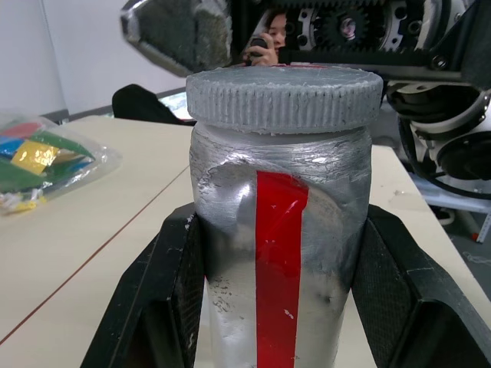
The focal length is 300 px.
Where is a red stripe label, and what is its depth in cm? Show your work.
Location: (280, 254)
Edges: (256, 269), (300, 271)
Span in pixels = √((300 - 256)² + (271 - 269)²) = 44 px
Real span ≈ 1.1 cm
Depth = focal length · real span / span in pixels = 300 · 1.1 / 44 = 7.5 cm
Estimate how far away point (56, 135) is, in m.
0.42
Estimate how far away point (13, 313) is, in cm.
23.4
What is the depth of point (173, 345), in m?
0.06
